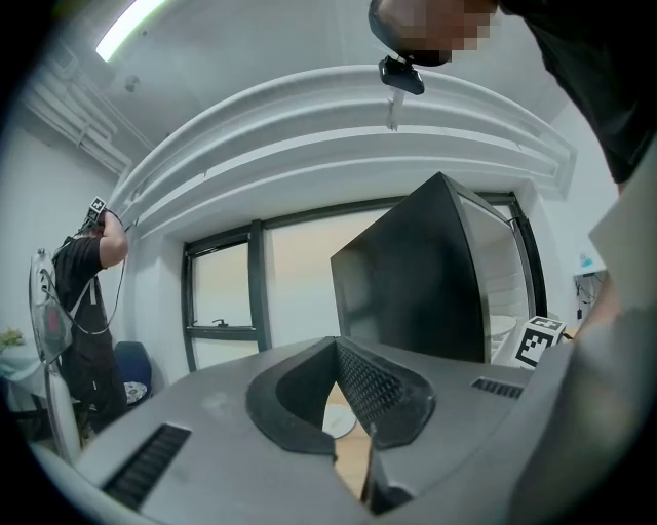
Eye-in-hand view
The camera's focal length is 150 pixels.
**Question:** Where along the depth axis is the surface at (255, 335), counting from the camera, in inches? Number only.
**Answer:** 39.9

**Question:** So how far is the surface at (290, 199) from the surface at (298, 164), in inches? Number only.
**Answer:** 9.6

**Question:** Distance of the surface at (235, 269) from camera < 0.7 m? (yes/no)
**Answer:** no

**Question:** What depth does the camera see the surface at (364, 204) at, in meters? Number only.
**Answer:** 1.124

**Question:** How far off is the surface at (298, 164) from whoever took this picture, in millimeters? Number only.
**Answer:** 926

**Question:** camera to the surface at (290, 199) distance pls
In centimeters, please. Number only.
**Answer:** 101.3

